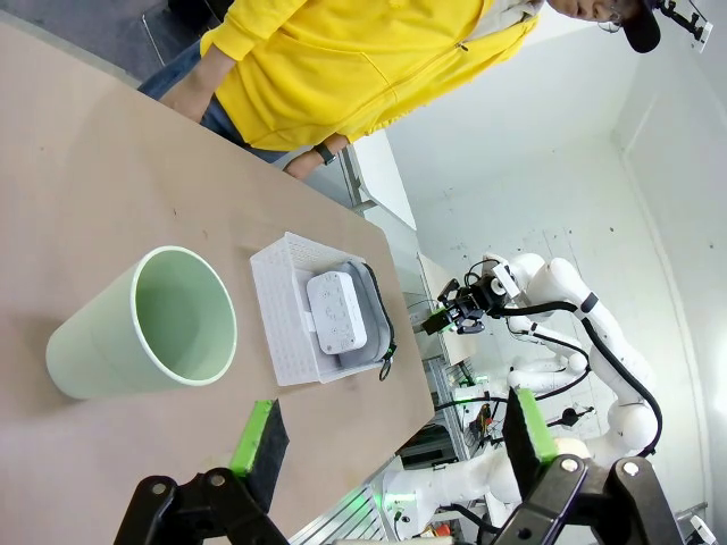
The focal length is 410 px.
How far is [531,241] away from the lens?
11.254 ft

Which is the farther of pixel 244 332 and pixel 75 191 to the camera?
pixel 244 332

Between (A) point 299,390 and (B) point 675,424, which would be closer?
(A) point 299,390

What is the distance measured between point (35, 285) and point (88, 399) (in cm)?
10.8

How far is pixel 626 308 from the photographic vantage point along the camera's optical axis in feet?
9.984

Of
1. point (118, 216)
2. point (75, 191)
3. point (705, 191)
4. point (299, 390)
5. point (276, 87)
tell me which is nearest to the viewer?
point (75, 191)

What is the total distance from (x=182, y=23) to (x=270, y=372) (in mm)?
2371

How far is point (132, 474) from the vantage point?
30.1 centimetres

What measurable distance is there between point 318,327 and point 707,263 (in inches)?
121.86

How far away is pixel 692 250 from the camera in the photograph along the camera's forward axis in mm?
2480

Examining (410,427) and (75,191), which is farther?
(410,427)

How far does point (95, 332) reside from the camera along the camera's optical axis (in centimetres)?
21.4

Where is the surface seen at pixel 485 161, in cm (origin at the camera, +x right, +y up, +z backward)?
(104.5, 100.3, -333.0)

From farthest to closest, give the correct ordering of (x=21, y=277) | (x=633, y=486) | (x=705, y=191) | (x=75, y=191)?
1. (x=705, y=191)
2. (x=75, y=191)
3. (x=21, y=277)
4. (x=633, y=486)

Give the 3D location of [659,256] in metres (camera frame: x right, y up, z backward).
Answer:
(2.583, 0.199, -2.946)

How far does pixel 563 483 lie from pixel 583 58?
2.923m

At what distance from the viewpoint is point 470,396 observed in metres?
2.115

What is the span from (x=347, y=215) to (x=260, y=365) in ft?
1.817

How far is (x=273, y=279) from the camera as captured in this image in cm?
56.0

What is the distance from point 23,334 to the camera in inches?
9.78

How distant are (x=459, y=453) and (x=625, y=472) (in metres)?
2.170

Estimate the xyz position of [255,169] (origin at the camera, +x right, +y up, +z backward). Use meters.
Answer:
(-0.186, 0.187, -0.672)

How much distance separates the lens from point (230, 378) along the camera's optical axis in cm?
46.9
